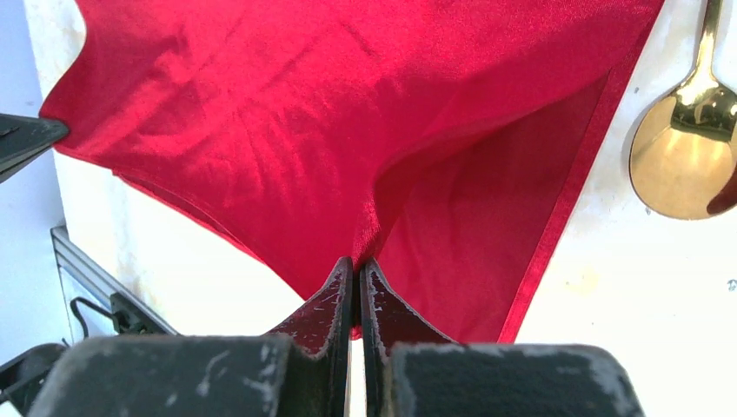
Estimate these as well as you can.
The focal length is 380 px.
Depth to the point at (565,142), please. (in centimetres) 17.9cm
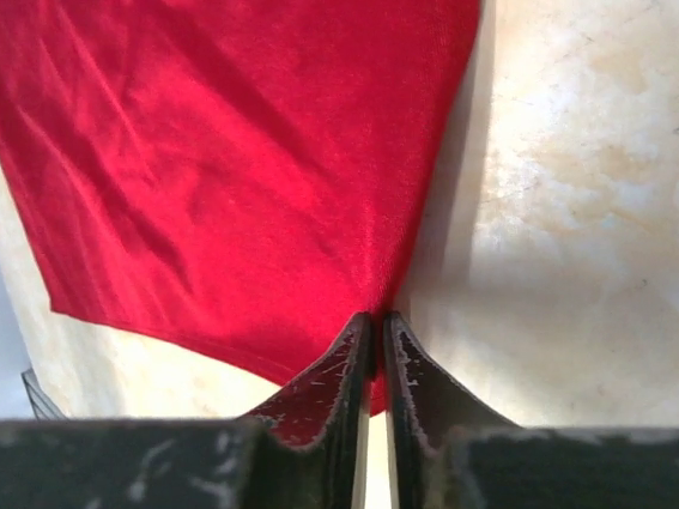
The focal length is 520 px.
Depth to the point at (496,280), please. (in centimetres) 13.1cm
